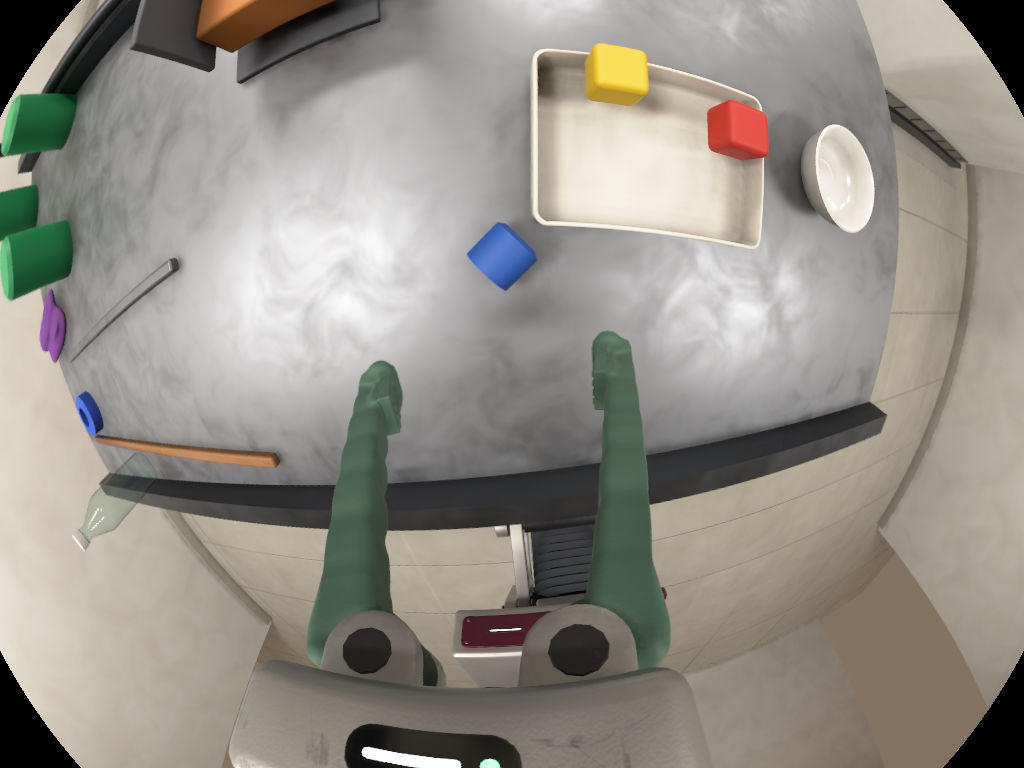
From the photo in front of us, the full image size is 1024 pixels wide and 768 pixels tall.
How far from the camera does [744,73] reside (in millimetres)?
164

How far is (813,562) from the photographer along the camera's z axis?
2.105 m

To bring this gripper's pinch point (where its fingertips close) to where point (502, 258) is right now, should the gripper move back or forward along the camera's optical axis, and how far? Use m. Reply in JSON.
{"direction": "forward", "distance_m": 0.036}

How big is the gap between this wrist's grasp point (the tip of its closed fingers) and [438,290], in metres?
0.112

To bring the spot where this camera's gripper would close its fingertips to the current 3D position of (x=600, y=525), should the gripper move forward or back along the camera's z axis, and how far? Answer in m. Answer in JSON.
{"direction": "back", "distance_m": 0.105}

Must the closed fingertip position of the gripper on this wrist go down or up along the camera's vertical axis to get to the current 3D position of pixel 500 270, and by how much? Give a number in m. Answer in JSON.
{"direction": "up", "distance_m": 0.063}

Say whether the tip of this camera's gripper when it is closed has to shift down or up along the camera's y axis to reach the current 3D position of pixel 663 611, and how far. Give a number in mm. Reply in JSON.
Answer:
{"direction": "down", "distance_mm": 47}

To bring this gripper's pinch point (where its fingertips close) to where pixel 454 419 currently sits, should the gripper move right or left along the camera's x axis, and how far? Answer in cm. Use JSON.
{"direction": "left", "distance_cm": 4.2}

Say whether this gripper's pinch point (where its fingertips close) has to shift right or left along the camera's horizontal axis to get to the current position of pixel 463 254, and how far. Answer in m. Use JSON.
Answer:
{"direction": "left", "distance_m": 0.027}

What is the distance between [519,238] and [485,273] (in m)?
0.031

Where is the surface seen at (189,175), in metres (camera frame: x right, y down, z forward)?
(-0.310, -0.200, 0.186)

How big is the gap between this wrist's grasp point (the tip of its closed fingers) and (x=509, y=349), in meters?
0.104

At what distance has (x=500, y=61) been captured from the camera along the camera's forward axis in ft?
0.577

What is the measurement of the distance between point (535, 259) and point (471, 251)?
0.042m

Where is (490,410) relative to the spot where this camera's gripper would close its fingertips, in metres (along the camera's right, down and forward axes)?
(-0.010, 0.031, 0.126)

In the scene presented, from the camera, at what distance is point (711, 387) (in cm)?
29.4

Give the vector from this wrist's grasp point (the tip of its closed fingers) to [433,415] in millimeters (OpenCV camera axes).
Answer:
(-60, 36, 128)

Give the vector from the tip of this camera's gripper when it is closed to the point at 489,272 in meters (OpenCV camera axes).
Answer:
(-0.005, -0.062, 0.039)

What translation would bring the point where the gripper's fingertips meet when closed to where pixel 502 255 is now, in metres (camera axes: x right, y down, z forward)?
(0.003, -0.072, 0.035)

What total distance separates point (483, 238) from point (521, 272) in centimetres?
3.4
